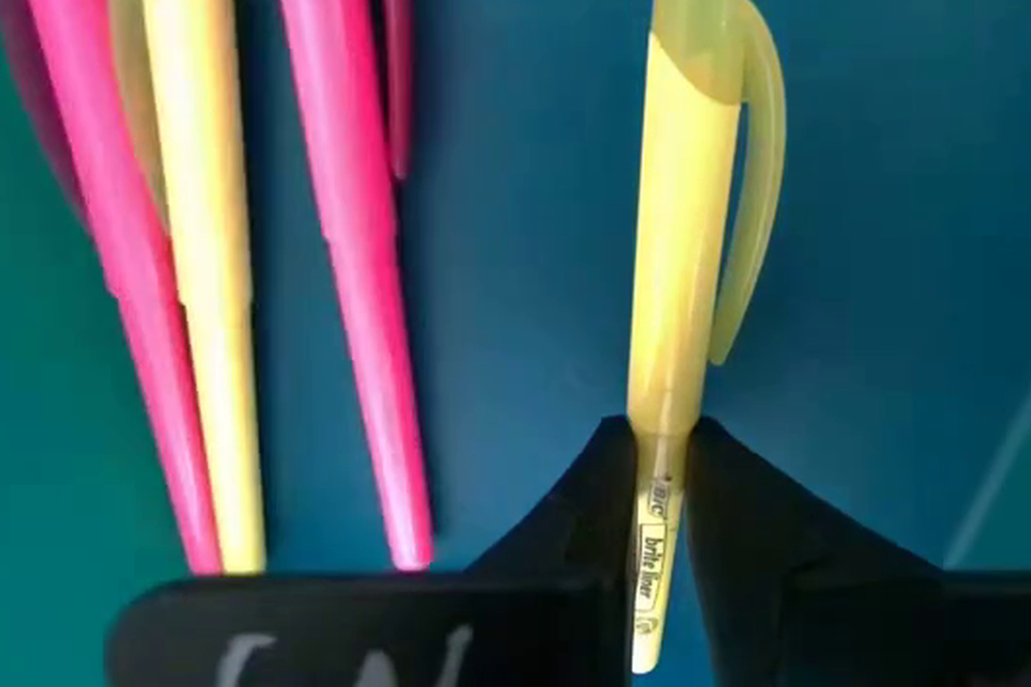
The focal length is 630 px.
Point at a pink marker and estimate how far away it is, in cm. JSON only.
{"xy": [123, 197], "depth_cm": 10.1}
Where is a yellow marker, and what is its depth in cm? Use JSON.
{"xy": [714, 71], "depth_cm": 7.3}
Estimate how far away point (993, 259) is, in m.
0.10
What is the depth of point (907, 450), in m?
0.12
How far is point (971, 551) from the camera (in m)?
0.12
